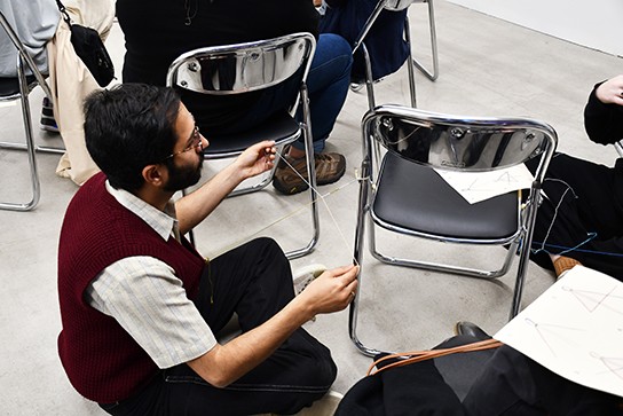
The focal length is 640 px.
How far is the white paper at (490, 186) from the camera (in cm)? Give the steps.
Edge pixels: (448, 183), (534, 178)
Physical span: about 21.7 cm
Span in the image = sqrt((534 - 448)^2 + (183 - 178)^2) = 86 px
Depth = focal length * physical span / span in the image = 640 * 21.7 / 86 = 161.5 cm
